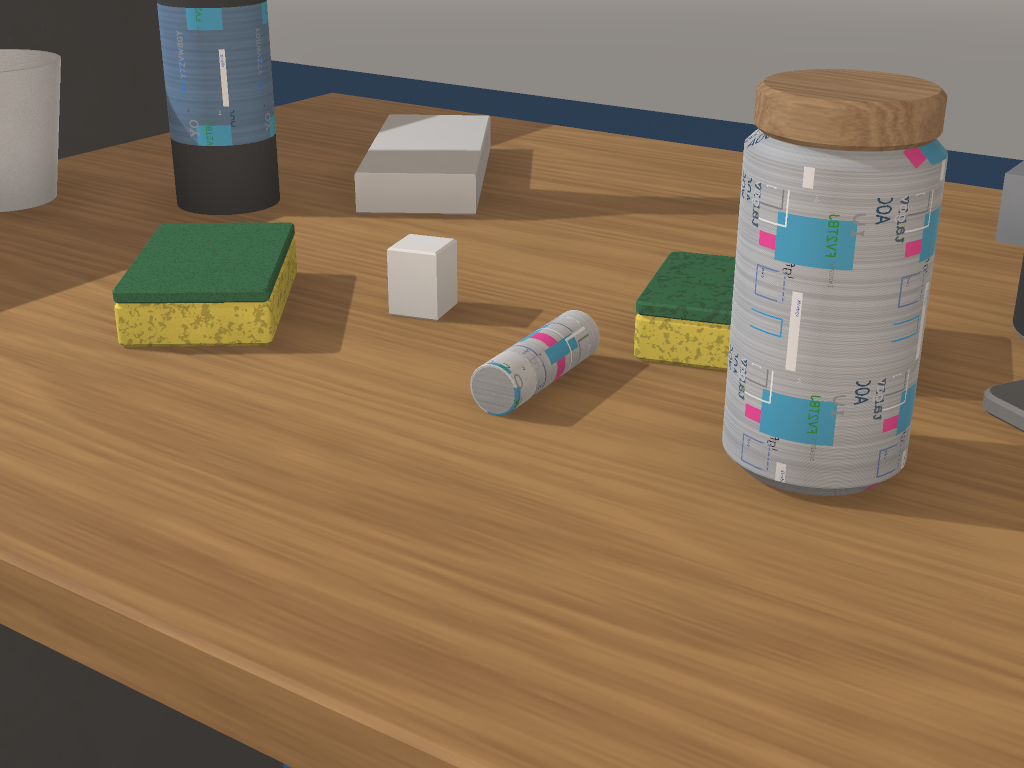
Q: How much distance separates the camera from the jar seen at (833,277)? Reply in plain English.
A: Approximately 41.2 centimeters.
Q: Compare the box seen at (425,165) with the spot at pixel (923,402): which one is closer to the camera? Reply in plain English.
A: It's the spot at pixel (923,402).
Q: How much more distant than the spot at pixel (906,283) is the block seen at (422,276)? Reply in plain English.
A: Roughly 17.7 centimeters farther from the camera.
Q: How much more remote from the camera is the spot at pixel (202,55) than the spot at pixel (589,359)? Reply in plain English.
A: It's 16.2 centimeters deeper.
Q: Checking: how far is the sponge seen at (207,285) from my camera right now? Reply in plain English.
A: It's about 56.5 centimeters away.
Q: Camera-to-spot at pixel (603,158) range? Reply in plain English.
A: 88.5 centimeters from the camera.
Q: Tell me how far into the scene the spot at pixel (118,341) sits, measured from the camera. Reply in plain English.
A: Roughly 56.9 centimeters.
